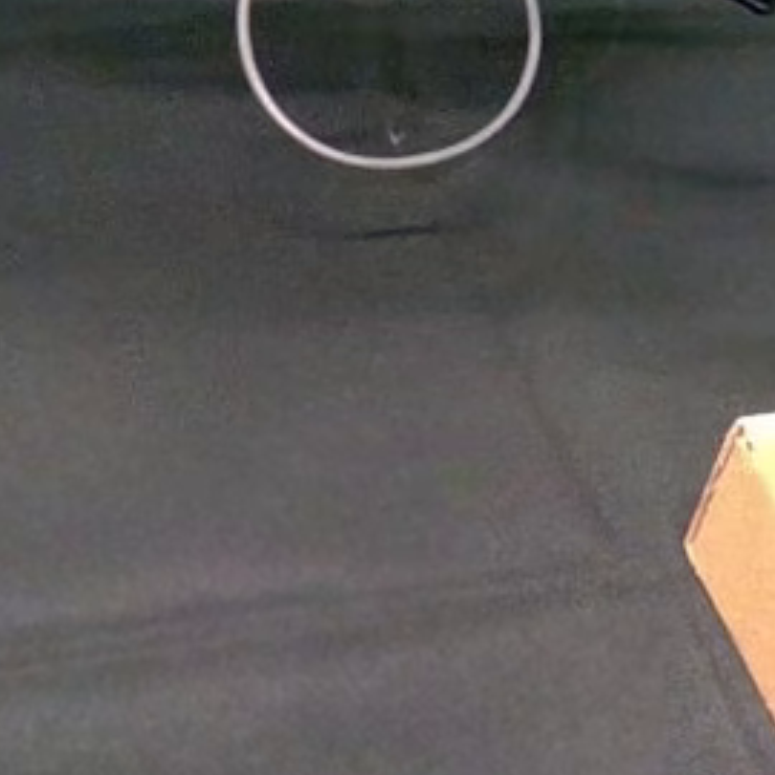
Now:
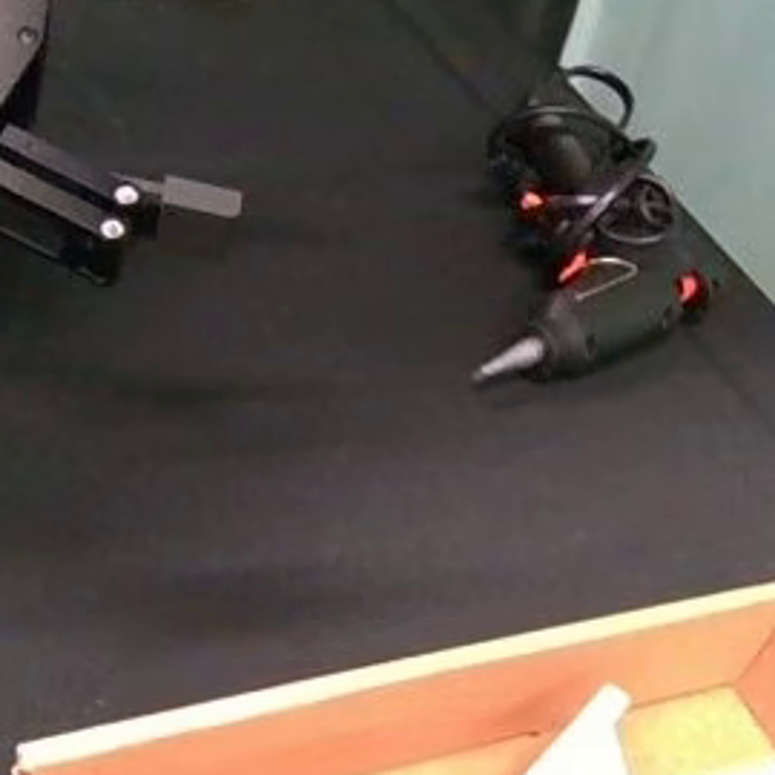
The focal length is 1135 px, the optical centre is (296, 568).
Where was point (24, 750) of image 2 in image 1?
[745, 424]
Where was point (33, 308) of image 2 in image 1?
[576, 106]
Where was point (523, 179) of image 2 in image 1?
out of view
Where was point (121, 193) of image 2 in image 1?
out of view
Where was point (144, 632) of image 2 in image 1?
[751, 379]
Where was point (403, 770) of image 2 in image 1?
out of view
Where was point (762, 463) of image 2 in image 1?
out of view
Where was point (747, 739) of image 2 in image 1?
out of view
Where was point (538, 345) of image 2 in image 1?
out of view
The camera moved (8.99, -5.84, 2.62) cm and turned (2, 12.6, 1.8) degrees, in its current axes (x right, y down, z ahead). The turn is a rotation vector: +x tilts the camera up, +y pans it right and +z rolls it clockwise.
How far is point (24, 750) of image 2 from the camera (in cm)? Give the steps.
Match in image 1: (745, 424)
Lens distortion: small
With the camera's turn undone = (745, 424) rotated by (-2, -12.6, -1.8) degrees = (471, 462)
Parallax in x = 471 - 24 = 447 px
Pixels from centre = 471 - 296 = 175 px
Depth = (focal length · move right - pixels from centre · move ahead) / parallax = (1135 · 8.99 - 175 · 2.62) / 447 = (10203.65 - 458.5) / 447 = 9745.15 / 447 = 21.8 cm
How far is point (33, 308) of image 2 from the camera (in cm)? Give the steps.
Match in image 1: (576, 106)
Lens distortion: small
With the camera's turn undone = (576, 106) rotated by (-2, -12.6, -1.8) degrees = (306, 159)
Parallax in x = 306 - 33 = 273 px
Pixels from centre = 306 - 296 = 10 px
Depth = (focal length · move right - pixels from centre · move ahead) / parallax = (1135 · 8.99 - 10 · 2.62) / 273 = (10203.65 - 26.2) / 273 = 10177.45 / 273 = 37.3 cm
